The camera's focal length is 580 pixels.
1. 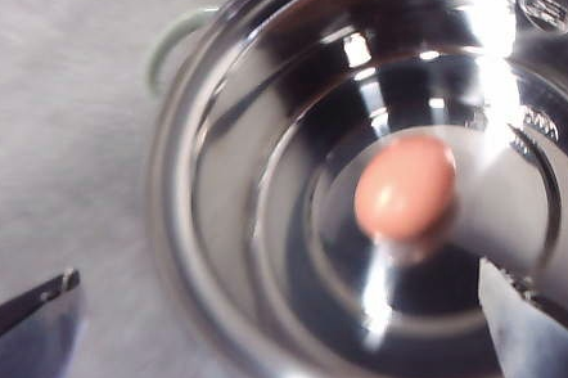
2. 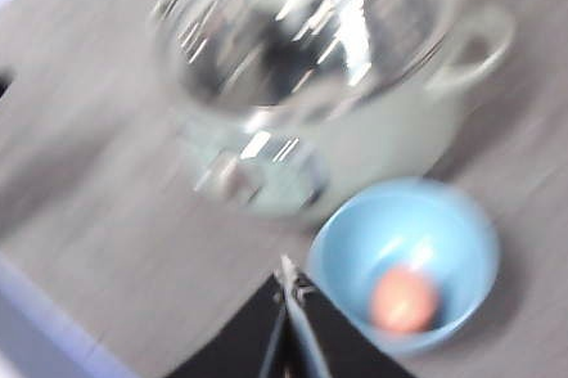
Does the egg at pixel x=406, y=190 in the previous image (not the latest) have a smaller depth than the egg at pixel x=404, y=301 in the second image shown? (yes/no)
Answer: Yes.
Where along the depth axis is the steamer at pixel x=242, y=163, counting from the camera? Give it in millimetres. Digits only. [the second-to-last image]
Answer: 302
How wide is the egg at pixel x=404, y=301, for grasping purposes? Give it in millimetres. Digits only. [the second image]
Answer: 44
